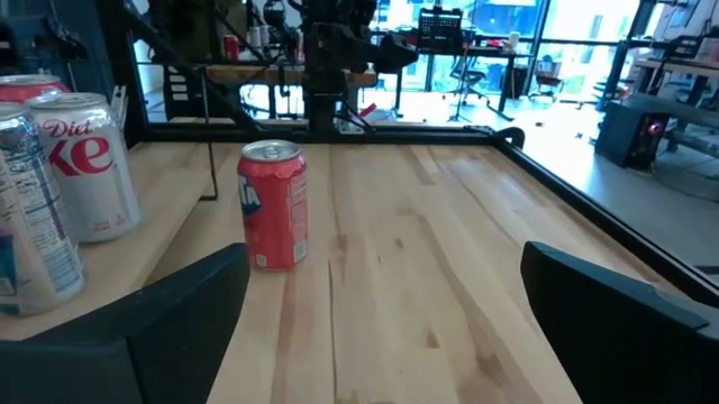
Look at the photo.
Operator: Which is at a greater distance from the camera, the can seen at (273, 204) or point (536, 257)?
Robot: can seen at (273, 204)
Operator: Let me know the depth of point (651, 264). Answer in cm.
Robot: 41.2
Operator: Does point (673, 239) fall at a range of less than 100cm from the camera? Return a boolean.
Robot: false
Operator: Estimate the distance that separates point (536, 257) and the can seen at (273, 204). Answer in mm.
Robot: 268
